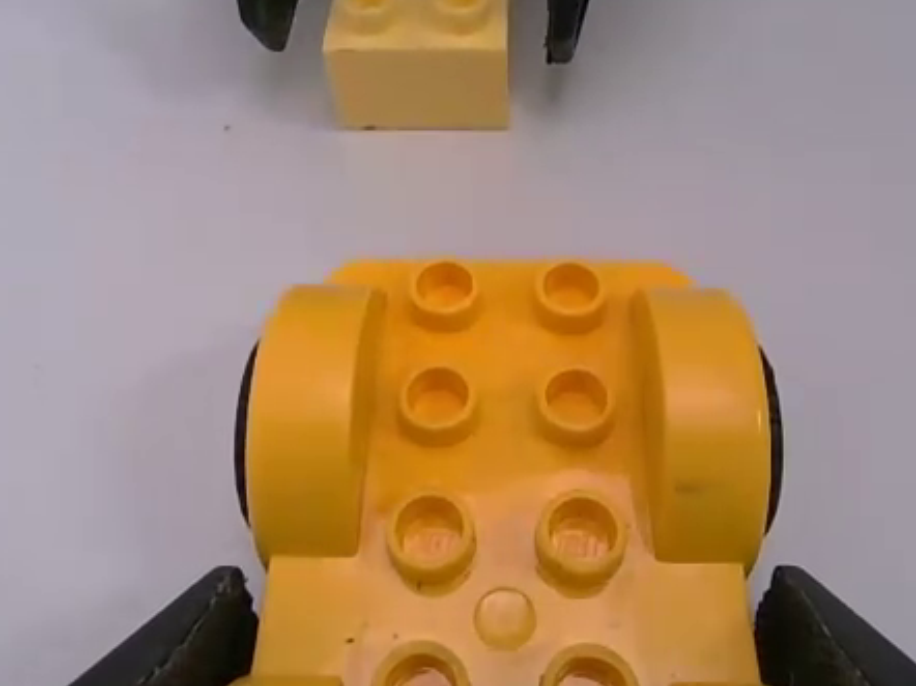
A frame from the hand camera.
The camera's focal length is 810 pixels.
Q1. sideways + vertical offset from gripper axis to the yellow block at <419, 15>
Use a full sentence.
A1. It's 1 centimeter left and 6 centimeters up in the gripper's frame.

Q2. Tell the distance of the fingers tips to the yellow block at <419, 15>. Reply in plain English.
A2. Distance from the fingertips to the yellow block at <419, 15>: 10 centimeters.

